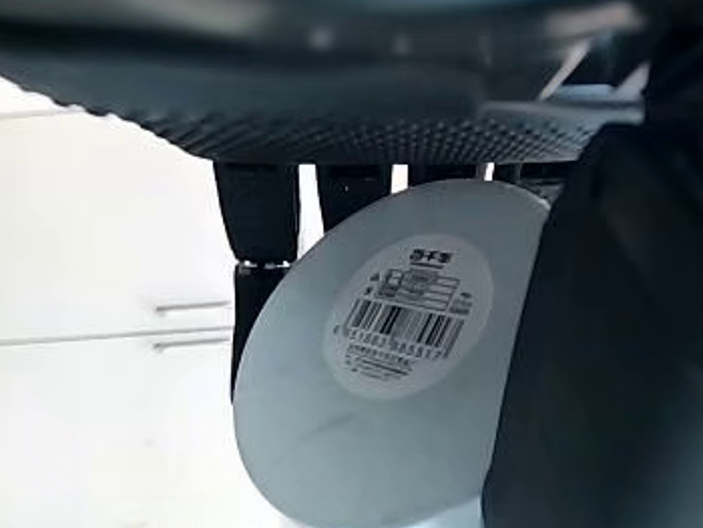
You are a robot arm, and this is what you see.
[INFO] the spot at (23, 334) z distance from camera: 36.6 inches.
[INFO] the spot at (499, 522) z distance from camera: 2.5 inches.
[INFO] the spot at (360, 364) z distance from camera: 3.6 inches.
[INFO] the spot at (61, 510) z distance from camera: 34.1 inches.
[INFO] the spot at (364, 444) z distance from camera: 3.3 inches.
